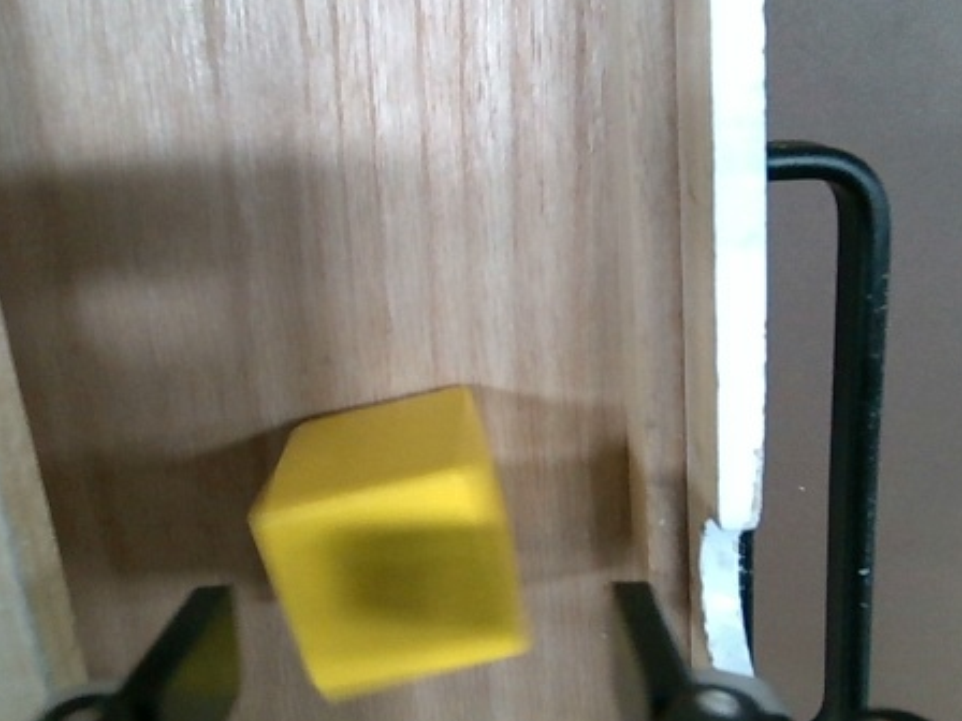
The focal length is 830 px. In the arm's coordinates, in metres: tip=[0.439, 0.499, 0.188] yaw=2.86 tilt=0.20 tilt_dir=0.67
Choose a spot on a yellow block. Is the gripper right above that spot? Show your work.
Yellow block: pixel (379, 516)
Spot straight below the gripper: (426, 601)
Offset right in the picture ~ -0.009 m
Offset up in the picture ~ 0.019 m
Picture right, in the arm's axes = (cos(yaw), sin(yaw)) = (cos(2.86), sin(2.86)) = (-0.961, 0.278)
Picture up, in the arm's axes = (-sin(yaw), cos(yaw)) = (-0.278, -0.961)
Move = offset right * picture right + offset up * picture up = -0.009 * (-0.961, 0.278) + 0.019 * (-0.278, -0.961) = (0.003, -0.021) m
Target = tip + move = (0.439, 0.499) + (0.003, -0.021) = (0.442, 0.478) m
Distance to move = sqrt(0.003**2 + (-0.021)**2) = 0.021 m
Lined up (within 0.02 m)? 0.021 >= 0.02, so no
